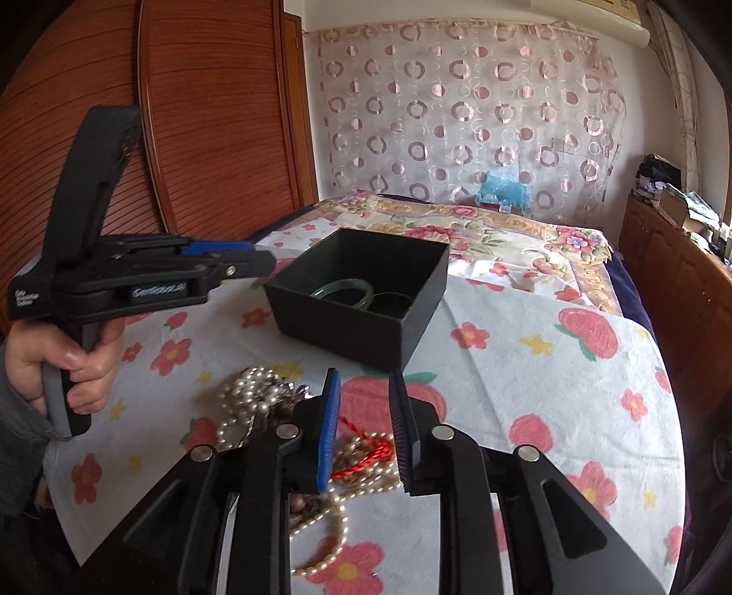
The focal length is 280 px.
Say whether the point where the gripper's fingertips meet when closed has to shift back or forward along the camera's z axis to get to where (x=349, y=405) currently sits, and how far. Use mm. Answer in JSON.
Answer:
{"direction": "forward", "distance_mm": 67}

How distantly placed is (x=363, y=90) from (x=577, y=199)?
1.721m

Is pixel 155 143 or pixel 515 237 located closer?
pixel 155 143

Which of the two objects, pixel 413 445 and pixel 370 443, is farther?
pixel 370 443

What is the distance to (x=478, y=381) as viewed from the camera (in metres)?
0.200

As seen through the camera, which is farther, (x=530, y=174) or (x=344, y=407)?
(x=530, y=174)

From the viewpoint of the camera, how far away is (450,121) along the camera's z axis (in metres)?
1.566

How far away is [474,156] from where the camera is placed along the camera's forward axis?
65.39 inches

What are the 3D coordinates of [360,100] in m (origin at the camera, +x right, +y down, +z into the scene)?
(-0.031, -1.562, 1.703)

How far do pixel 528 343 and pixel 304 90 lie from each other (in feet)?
7.952

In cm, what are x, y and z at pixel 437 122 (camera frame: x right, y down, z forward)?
(50.6, -129.4, 160.5)

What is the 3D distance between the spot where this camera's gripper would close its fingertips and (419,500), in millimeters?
82

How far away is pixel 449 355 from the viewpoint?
226 millimetres

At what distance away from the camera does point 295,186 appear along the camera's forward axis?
130.9cm

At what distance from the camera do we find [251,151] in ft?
3.263

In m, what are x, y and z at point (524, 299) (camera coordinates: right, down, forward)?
(0.177, -0.010, 0.276)

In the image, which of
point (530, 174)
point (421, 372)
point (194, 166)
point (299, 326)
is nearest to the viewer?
point (421, 372)

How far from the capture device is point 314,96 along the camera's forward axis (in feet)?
5.867

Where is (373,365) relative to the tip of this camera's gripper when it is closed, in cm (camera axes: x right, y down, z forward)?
(0.6, 0.9, 9.0)

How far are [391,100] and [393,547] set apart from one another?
2.230m

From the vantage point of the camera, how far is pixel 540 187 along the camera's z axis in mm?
1549

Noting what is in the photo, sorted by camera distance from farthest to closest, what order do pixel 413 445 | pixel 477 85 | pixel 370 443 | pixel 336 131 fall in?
1. pixel 336 131
2. pixel 477 85
3. pixel 370 443
4. pixel 413 445

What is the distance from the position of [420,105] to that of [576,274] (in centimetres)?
155.6

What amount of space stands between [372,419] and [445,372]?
7.0cm

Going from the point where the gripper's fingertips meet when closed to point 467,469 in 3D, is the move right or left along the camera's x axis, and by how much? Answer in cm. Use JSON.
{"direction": "right", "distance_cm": 2.5}

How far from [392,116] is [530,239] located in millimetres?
1392

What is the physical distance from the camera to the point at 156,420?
18.2 cm
